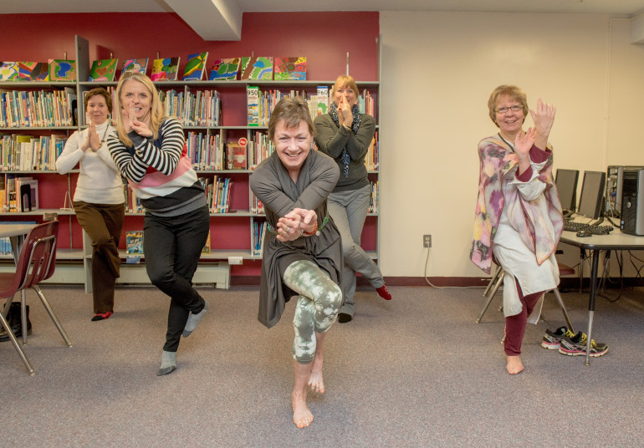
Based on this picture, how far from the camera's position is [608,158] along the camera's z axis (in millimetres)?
4796

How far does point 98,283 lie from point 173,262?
1399 mm

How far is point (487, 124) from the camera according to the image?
15.6ft

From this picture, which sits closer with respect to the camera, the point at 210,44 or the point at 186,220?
the point at 186,220

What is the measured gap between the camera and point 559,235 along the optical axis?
280 cm

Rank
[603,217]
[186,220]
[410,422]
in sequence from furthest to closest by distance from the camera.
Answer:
[603,217] > [186,220] > [410,422]

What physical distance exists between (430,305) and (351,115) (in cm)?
176

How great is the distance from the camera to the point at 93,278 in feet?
12.2

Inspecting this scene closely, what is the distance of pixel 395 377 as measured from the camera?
8.80ft

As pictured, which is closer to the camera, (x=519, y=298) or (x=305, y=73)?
(x=519, y=298)

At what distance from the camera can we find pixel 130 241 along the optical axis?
4.72 m

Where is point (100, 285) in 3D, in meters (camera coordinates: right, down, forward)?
(-1.63, 0.45, 3.75)

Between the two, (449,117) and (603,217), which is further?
(449,117)

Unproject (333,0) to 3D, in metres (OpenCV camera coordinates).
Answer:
(0.10, -1.93, 4.39)

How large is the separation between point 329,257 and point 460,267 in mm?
2918

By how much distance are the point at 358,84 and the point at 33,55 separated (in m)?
3.13

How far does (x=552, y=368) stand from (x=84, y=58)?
4.56 metres

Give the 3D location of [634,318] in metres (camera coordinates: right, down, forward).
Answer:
(2.33, 0.70, 3.80)

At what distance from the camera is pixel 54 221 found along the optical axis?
2.92m

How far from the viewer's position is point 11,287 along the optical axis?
9.12 ft

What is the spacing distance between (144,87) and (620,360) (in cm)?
305

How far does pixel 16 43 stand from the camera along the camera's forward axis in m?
4.88

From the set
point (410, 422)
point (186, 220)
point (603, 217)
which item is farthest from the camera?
point (603, 217)
